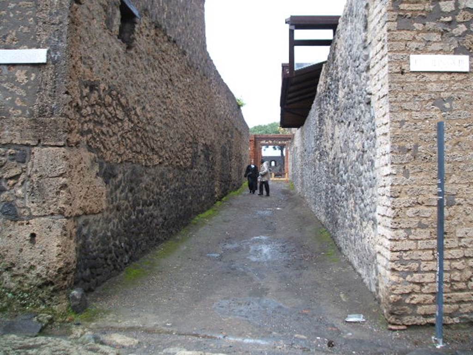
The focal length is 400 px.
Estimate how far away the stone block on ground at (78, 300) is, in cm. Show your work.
Opposite edges: (78, 287), (78, 313)
True span ≈ 25.4 cm
Apparent span = 313 - 287 = 26 px
Distance = focal length * true span / apparent span = 400 * 25.4 / 26 = 390.8 cm
